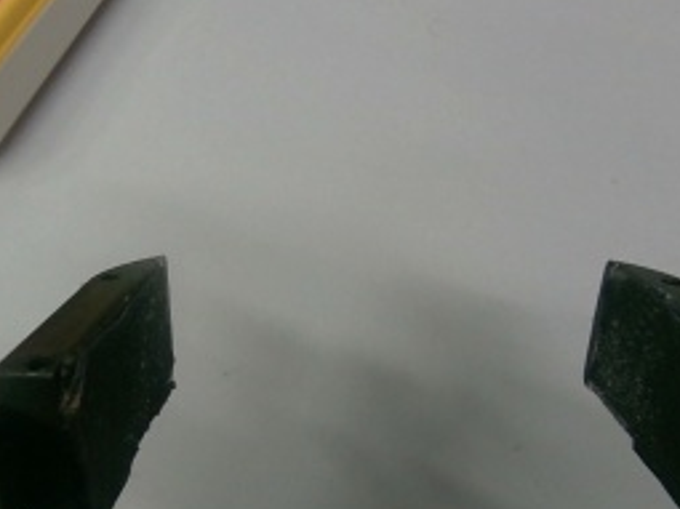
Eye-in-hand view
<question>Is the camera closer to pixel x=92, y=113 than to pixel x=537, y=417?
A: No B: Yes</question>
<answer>A</answer>
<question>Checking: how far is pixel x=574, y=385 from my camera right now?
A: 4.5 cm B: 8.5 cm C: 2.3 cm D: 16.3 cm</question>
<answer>D</answer>
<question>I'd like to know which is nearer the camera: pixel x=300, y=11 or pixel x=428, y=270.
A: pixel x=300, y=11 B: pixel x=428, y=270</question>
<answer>B</answer>
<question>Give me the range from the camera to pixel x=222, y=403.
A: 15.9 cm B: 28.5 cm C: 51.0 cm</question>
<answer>A</answer>
